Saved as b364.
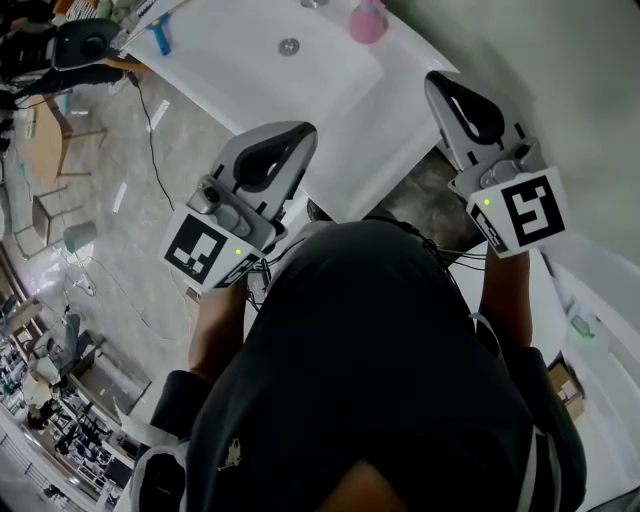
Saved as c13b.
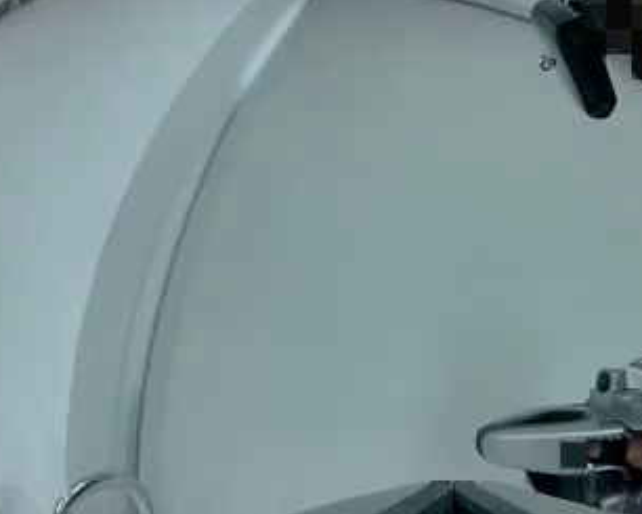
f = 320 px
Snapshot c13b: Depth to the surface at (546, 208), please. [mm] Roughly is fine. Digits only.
631
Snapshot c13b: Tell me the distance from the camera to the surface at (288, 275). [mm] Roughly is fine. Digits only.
687
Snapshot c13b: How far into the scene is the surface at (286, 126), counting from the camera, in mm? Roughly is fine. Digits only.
835
